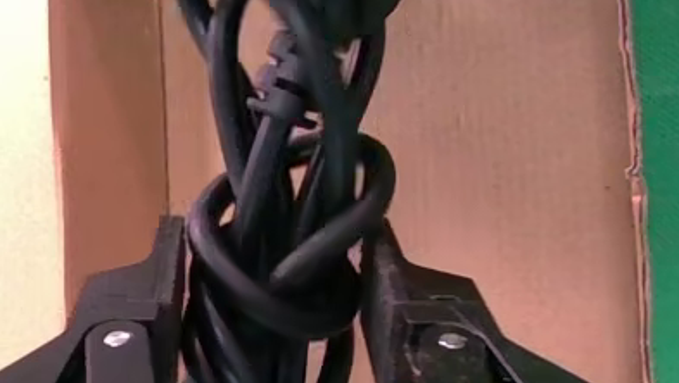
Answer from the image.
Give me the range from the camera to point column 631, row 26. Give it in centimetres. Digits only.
24.3
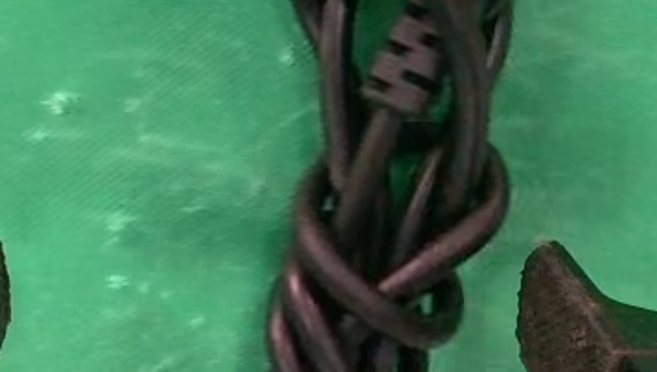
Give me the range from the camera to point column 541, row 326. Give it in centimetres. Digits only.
15.6
